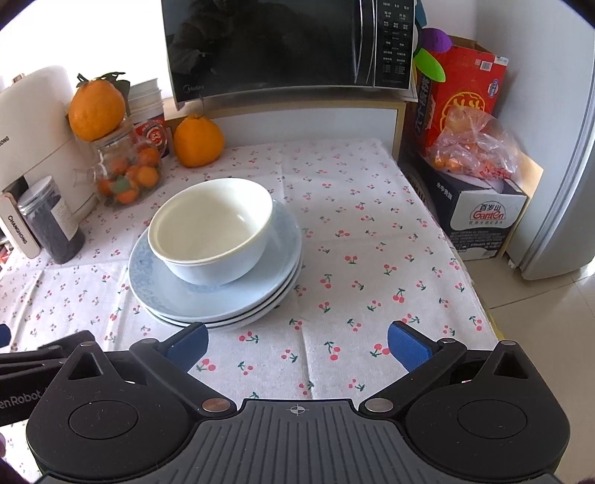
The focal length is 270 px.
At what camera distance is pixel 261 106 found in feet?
1.515

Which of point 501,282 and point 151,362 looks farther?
point 501,282

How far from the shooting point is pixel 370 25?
326 millimetres

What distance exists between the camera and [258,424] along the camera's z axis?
4.9 cm

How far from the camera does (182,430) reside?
44 mm

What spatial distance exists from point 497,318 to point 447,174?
0.368 m

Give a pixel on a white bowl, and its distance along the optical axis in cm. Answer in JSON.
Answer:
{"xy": [214, 227], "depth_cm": 25.4}

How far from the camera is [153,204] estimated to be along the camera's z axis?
36.3 cm

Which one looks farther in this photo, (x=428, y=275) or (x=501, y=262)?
(x=501, y=262)

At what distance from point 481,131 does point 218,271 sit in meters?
0.629

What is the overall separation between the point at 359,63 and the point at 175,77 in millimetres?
311

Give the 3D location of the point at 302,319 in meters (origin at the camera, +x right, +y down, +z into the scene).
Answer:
(0.004, 0.055, 0.236)

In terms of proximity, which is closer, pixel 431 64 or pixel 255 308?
pixel 255 308

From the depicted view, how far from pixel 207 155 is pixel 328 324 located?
34.6 cm

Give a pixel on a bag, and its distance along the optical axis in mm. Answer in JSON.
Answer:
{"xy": [472, 148], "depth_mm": 498}

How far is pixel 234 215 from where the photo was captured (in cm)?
25.7

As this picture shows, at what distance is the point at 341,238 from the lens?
30.8 cm

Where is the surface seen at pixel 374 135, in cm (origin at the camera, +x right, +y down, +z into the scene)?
(15.7, -25.0, 52.0)

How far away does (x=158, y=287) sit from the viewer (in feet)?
0.770
